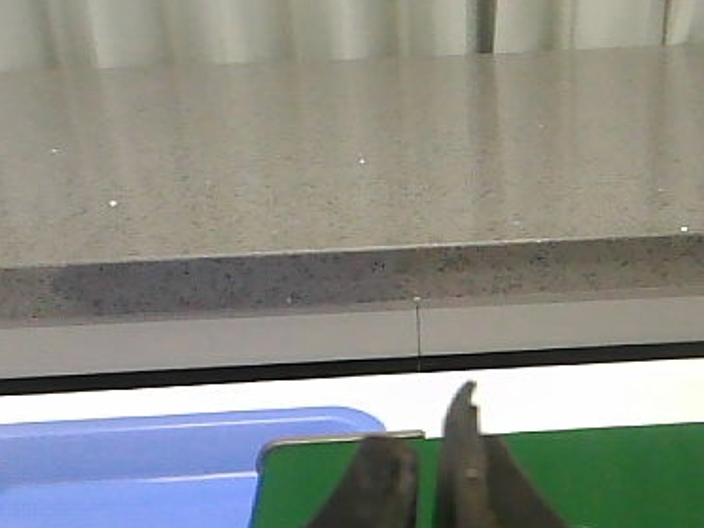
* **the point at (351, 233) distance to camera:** 625 millimetres
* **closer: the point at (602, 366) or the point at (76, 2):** the point at (602, 366)
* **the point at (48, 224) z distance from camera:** 678 millimetres
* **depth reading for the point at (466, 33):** 1105 millimetres
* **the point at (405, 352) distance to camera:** 636 millimetres
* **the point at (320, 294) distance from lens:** 615 millimetres
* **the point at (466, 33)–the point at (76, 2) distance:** 453 millimetres
